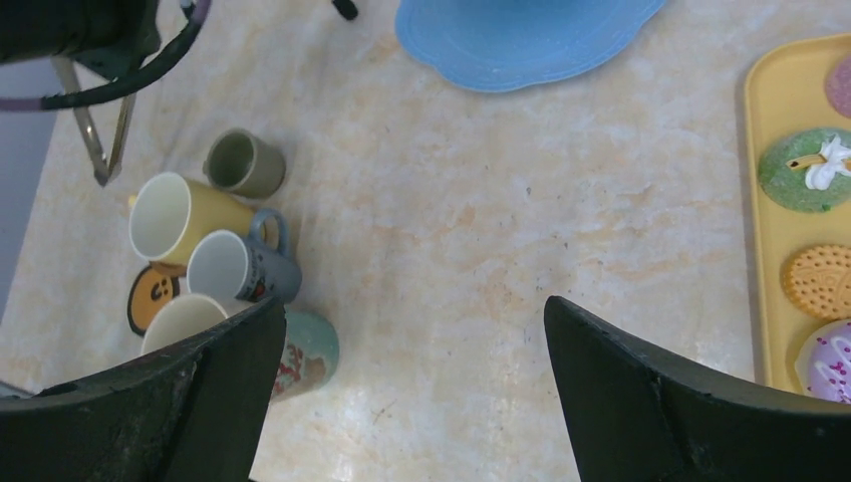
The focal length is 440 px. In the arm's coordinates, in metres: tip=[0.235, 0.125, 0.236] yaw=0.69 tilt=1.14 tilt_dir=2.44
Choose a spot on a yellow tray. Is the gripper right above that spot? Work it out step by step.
Yellow tray: pixel (787, 107)
Going straight down, the gripper lands at: (521, 331)
Error right in the image ~ 0.201 m
Error up in the image ~ 0.152 m
Image right, in the arm's axes = (cos(yaw), sin(yaw)) = (cos(0.69), sin(0.69)) = (0.771, 0.637)
Image up, in the arm's axes = (-sin(yaw), cos(yaw)) = (-0.637, 0.771)
Move = error right * image right + error up * image up = 0.201 * (0.771, 0.637) + 0.152 * (-0.637, 0.771) = (0.058, 0.245) m
New position = tip + move = (0.235, 0.125) + (0.058, 0.245) = (0.293, 0.370) m
Distance to move = sqrt(0.058**2 + 0.245**2) = 0.252 m
Lined up (within 0.02 m)? 0.252 >= 0.02, so no
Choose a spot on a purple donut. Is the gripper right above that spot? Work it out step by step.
Purple donut: pixel (823, 364)
Going straight down, the gripper lands at: (521, 331)
Error right in the image ~ 0.182 m
Error up in the image ~ -0.024 m
Image right, in the arm's axes = (cos(yaw), sin(yaw)) = (cos(0.69), sin(0.69)) = (0.771, 0.637)
Image up, in the arm's axes = (-sin(yaw), cos(yaw)) = (-0.637, 0.771)
Move = error right * image right + error up * image up = 0.182 * (0.771, 0.637) + (-0.024) * (-0.637, 0.771) = (0.156, 0.097) m
New position = tip + move = (0.235, 0.125) + (0.156, 0.097) = (0.391, 0.222) m
Distance to move = sqrt(0.156**2 + 0.097**2) = 0.184 m
Lined up (within 0.02 m)? 0.184 >= 0.02, so no
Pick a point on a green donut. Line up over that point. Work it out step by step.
Green donut: pixel (781, 181)
Going straight down, the gripper lands at: (521, 331)
Error right in the image ~ 0.182 m
Error up in the image ~ 0.093 m
Image right, in the arm's axes = (cos(yaw), sin(yaw)) = (cos(0.69), sin(0.69)) = (0.771, 0.637)
Image up, in the arm's axes = (-sin(yaw), cos(yaw)) = (-0.637, 0.771)
Move = error right * image right + error up * image up = 0.182 * (0.771, 0.637) + 0.093 * (-0.637, 0.771) = (0.081, 0.188) m
New position = tip + move = (0.235, 0.125) + (0.081, 0.188) = (0.316, 0.313) m
Distance to move = sqrt(0.081**2 + 0.188**2) = 0.205 m
Already lined up (within 0.02 m)? 0.205 >= 0.02, so no
